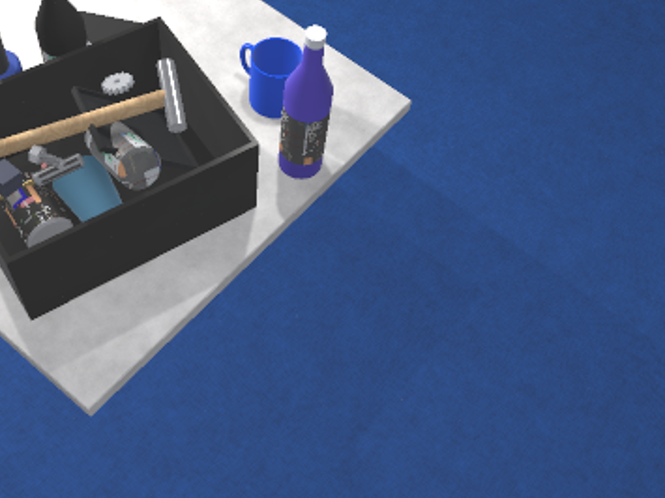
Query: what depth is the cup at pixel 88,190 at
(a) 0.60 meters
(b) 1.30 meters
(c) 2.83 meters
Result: b
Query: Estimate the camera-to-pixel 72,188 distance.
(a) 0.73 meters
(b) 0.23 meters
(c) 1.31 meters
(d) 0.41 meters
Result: c
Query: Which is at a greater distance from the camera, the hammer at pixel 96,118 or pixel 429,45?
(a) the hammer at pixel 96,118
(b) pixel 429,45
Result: b
